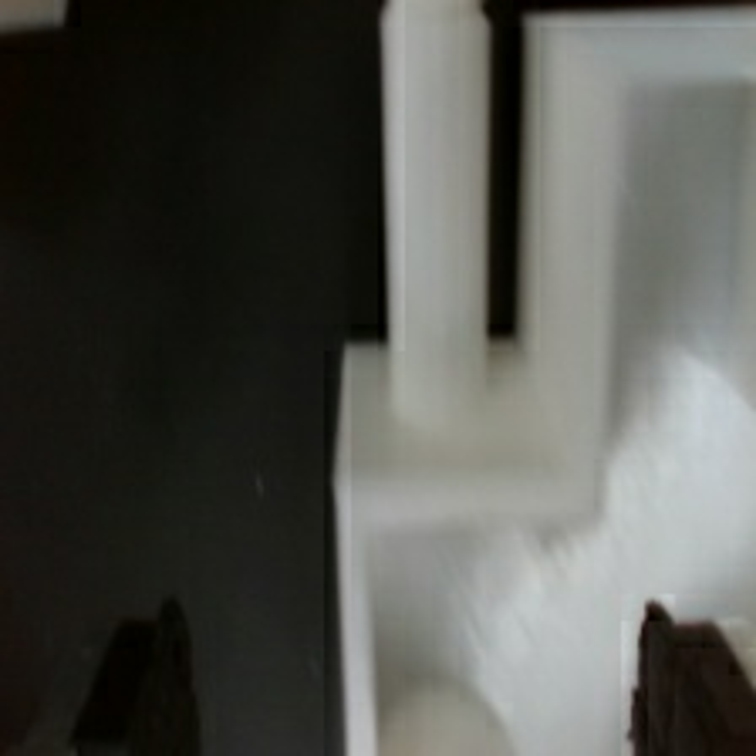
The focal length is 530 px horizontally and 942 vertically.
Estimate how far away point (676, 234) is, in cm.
9.2
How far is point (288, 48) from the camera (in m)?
0.088
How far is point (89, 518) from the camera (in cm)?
10.4
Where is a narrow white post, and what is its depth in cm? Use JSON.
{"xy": [437, 52], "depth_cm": 7.3}
